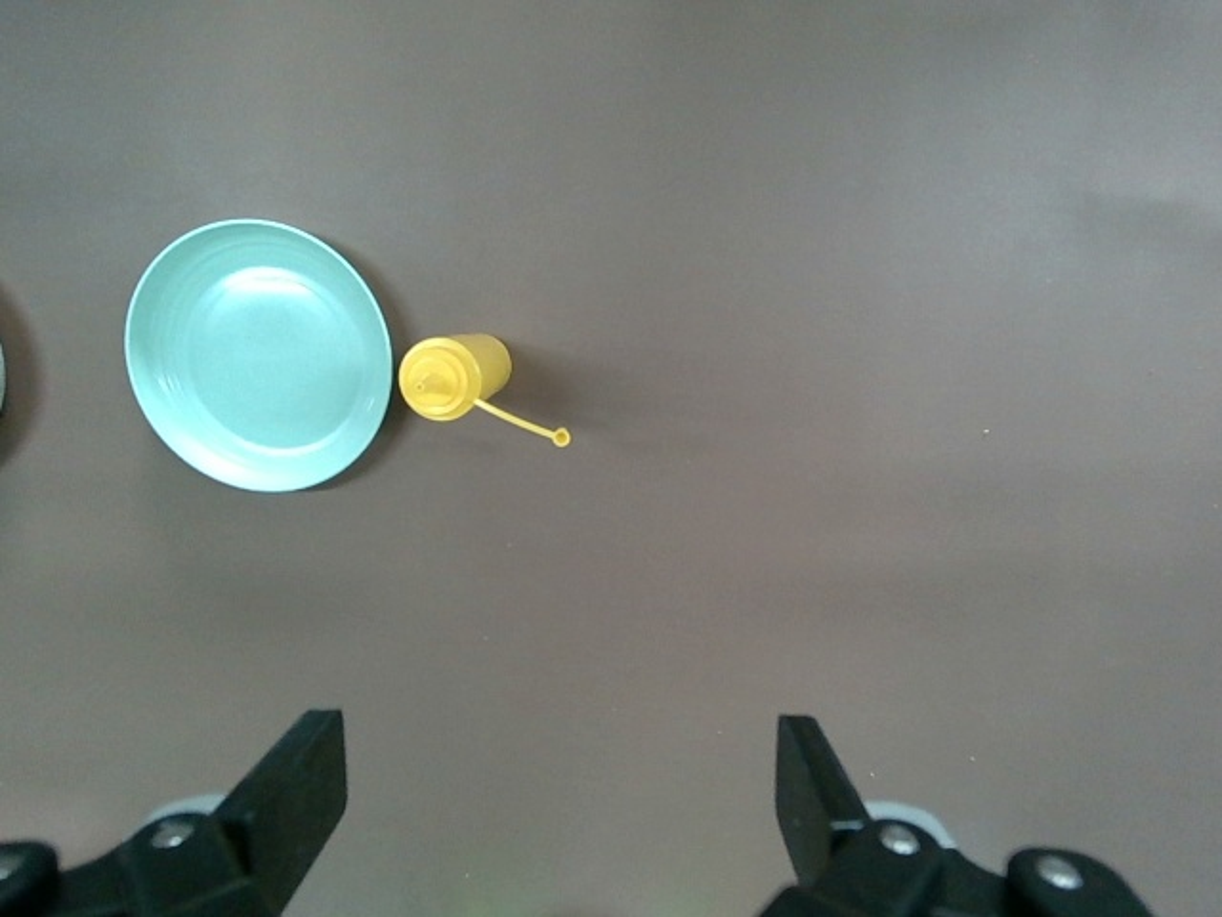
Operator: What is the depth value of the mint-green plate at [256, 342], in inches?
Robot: Approximately 21.9 inches.
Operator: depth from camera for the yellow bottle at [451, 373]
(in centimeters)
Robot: Approximately 41.1 centimeters.
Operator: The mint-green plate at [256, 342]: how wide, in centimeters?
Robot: Approximately 19.4 centimeters.
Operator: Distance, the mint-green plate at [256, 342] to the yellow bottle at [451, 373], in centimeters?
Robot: Approximately 23.5 centimeters.
